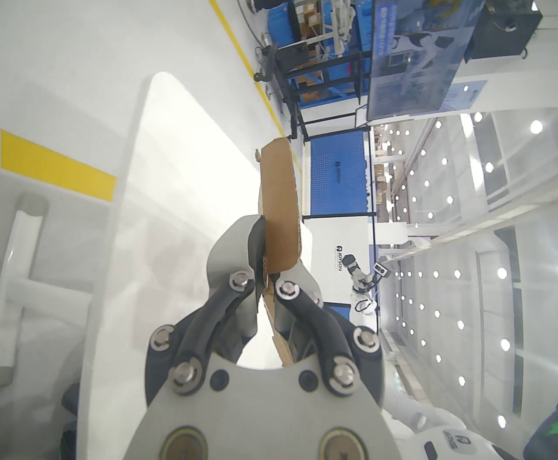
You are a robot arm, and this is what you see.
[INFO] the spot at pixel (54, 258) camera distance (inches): 23
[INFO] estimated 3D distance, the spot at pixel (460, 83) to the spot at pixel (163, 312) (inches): 144
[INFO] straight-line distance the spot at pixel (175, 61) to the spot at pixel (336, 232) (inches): 119
